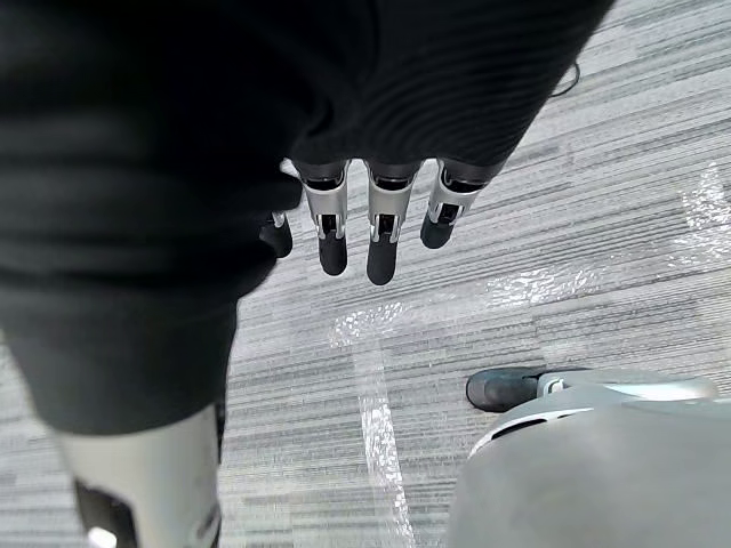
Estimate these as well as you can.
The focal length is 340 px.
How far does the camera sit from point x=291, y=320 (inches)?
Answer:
Looks like 26.3 inches.
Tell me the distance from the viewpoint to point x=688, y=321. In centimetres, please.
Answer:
I'd say 46.2 centimetres.
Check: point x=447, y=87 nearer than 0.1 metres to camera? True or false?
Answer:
true
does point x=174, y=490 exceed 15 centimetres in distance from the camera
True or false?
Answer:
false
